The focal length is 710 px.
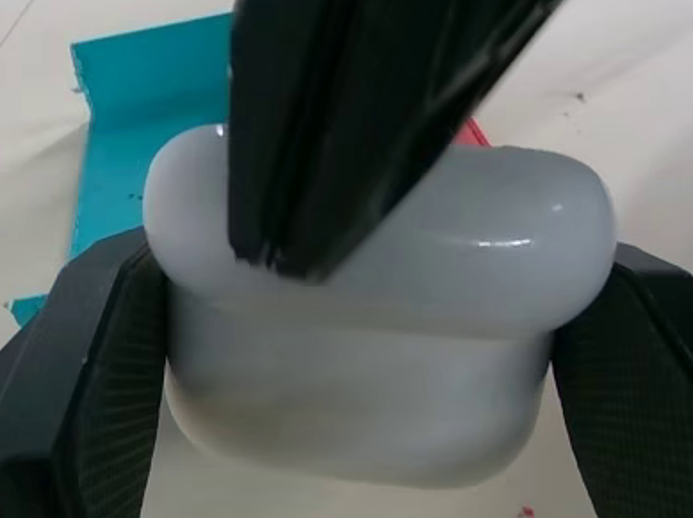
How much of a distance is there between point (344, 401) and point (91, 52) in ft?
0.858

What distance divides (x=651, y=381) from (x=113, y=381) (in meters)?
0.053

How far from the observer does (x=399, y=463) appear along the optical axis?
0.087m

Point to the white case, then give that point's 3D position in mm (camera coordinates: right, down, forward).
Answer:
(378, 310), at (3, 5, 74)

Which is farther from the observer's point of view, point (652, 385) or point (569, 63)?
point (569, 63)

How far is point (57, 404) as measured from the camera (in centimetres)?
5.9

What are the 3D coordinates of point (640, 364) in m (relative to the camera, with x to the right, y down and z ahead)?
(0.030, 0.011, 0.074)

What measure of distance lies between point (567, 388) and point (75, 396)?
59 millimetres

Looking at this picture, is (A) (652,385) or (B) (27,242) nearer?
(A) (652,385)

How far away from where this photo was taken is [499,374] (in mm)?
83

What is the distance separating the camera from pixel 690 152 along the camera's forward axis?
26.3 centimetres

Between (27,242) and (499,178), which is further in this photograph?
(27,242)

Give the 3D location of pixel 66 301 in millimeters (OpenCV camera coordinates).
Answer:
(-29, 4, 71)

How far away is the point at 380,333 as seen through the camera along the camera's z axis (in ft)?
0.257

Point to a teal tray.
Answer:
(155,139)

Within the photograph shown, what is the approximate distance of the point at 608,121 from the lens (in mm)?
282

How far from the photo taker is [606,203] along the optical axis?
0.076 m

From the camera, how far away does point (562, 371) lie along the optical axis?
0.092m
